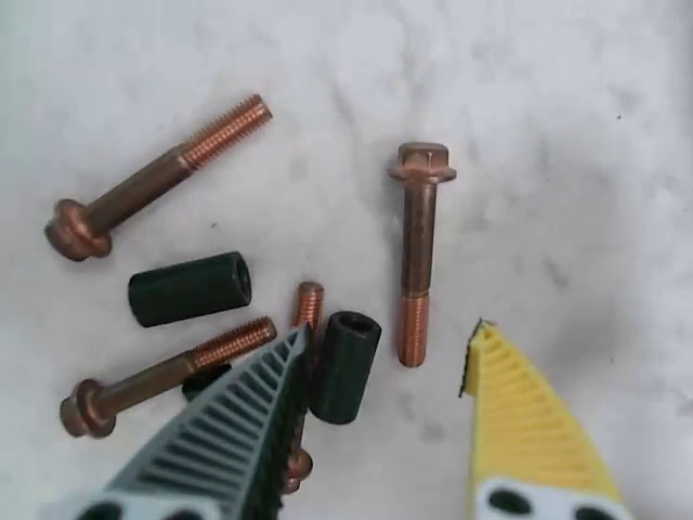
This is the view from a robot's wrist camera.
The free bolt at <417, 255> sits 16.3 centimeters from the camera.
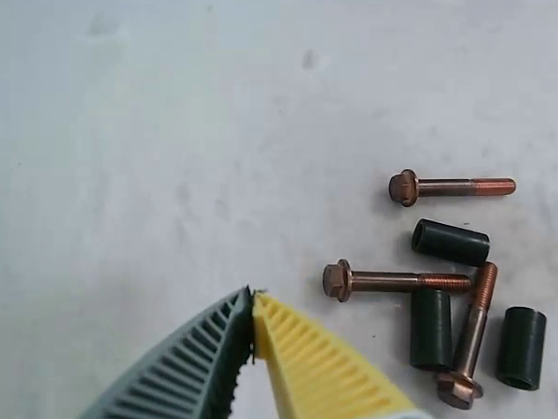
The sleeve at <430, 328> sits 20.1 centimeters from the camera.
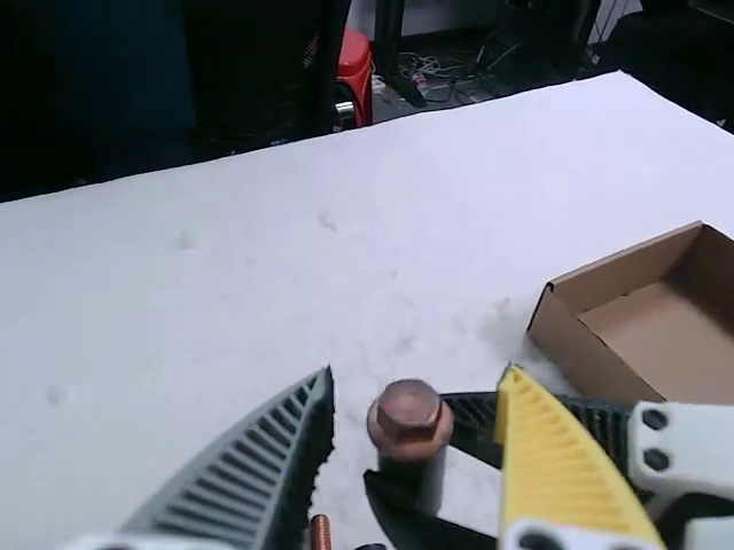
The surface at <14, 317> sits 38.8 centimeters from the camera.
